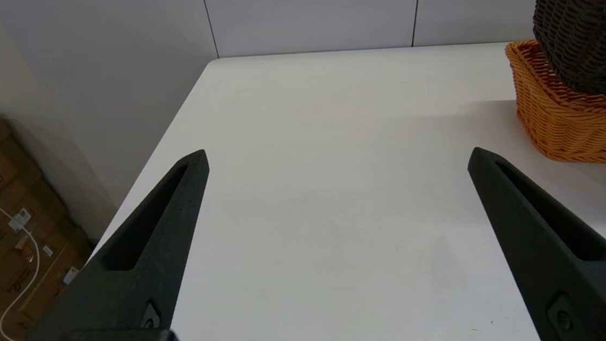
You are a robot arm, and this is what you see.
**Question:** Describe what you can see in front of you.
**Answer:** A mostly empty white table stretches out ahead, with pale grey panels behind it and two dark gripper fingers in the foreground. At the right edge there is an orange-brown woven basket with a darker woven item over it. Brown boxes and a white cable are visible down at the left.

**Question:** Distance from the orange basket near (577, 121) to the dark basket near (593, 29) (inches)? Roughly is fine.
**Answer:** ~4 inches

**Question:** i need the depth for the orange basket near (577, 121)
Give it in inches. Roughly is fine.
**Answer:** ~14 inches

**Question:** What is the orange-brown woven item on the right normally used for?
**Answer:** Holding or carrying things

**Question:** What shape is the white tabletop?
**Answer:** Rectangular

